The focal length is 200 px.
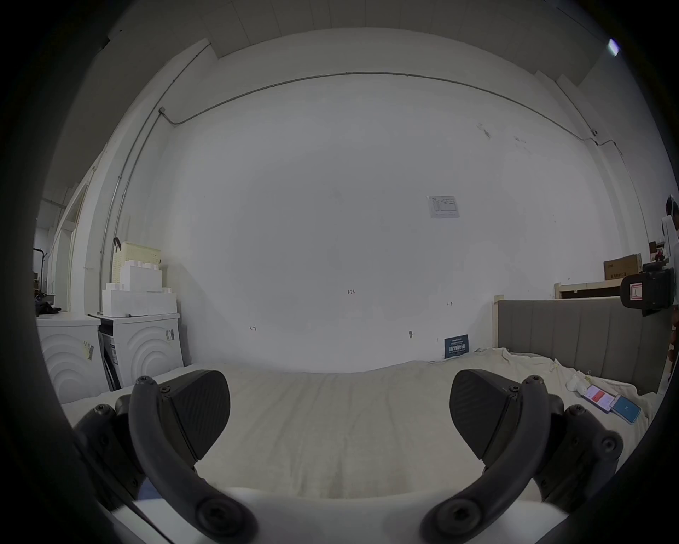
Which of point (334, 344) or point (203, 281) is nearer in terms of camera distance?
point (334, 344)

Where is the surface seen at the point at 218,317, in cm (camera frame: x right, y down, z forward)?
(-83.8, 30.5, 119.6)

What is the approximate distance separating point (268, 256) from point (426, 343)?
1115 mm

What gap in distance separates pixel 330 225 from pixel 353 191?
0.891 ft

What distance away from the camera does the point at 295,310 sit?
1.164 meters

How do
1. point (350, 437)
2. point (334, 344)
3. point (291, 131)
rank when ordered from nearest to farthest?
point (350, 437) < point (334, 344) < point (291, 131)

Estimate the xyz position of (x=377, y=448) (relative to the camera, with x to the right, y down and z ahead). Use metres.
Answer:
(0.101, 0.471, 0.397)

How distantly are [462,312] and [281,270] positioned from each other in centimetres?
116.2

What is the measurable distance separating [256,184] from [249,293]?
0.780 meters

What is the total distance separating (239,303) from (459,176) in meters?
1.780

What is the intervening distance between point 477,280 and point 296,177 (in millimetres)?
1395

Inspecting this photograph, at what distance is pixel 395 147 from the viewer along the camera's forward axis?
1.249m

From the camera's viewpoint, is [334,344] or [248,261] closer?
[334,344]

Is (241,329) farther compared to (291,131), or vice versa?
(291,131)

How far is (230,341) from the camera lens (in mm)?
1169

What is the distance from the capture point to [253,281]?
120.4cm

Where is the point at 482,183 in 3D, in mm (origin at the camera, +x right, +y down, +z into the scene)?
(1078, -672, 1171)

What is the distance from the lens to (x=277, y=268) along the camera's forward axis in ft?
3.940

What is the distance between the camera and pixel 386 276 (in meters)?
1.153

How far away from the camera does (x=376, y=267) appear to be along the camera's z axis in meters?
1.163

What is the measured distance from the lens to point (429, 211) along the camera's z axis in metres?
1.180

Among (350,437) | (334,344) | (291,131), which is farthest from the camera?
(291,131)

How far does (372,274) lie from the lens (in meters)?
1.160
